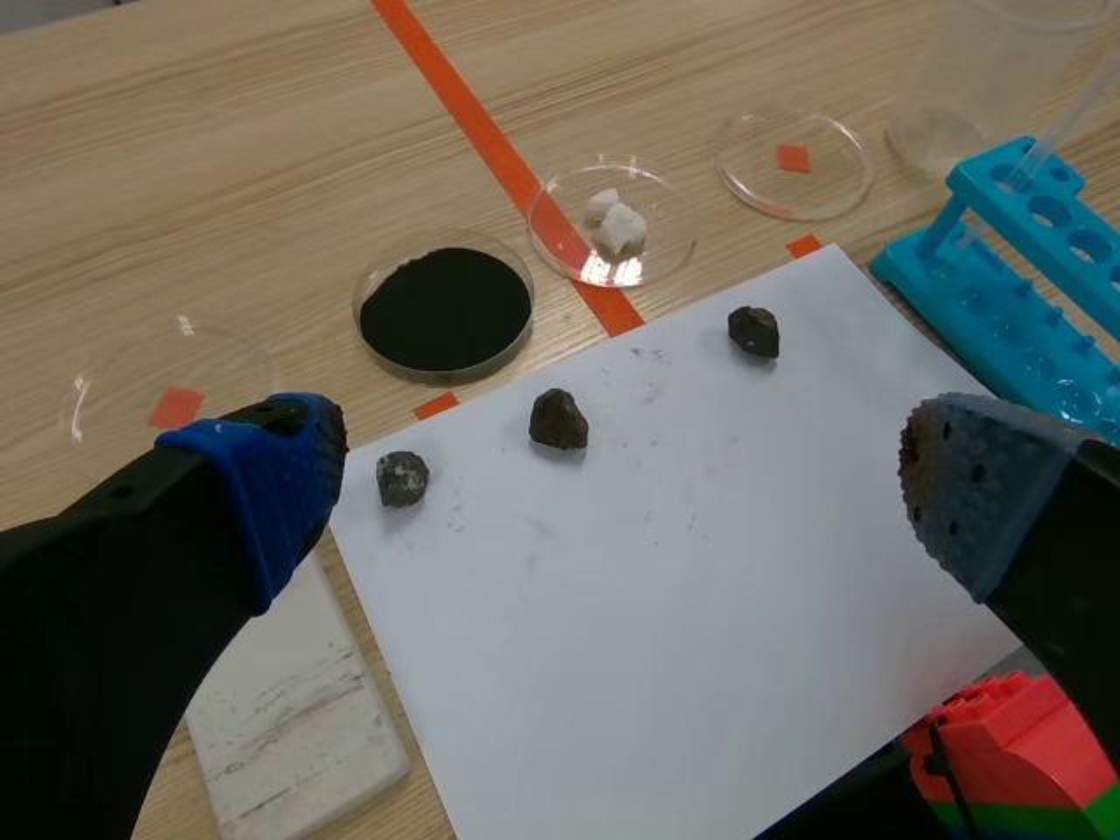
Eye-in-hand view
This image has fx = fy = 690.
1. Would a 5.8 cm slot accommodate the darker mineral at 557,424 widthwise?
yes
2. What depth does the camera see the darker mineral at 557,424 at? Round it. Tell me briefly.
Roughly 30 cm.
